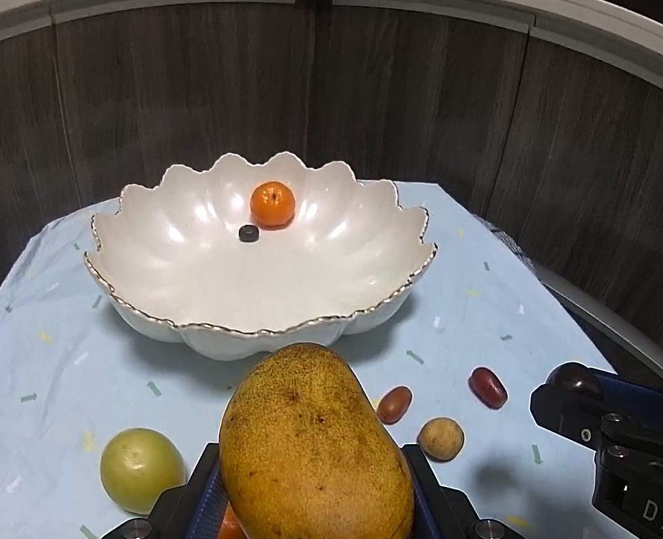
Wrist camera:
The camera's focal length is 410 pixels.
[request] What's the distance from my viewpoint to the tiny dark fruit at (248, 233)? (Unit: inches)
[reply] 15.5in
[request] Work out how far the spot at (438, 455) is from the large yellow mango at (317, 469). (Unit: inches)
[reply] 6.5in
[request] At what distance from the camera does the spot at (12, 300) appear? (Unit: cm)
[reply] 29.8cm
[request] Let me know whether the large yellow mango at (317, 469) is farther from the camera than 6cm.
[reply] Yes
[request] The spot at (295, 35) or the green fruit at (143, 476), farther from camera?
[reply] The spot at (295, 35)
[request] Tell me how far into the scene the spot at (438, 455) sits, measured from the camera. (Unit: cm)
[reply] 21.9cm
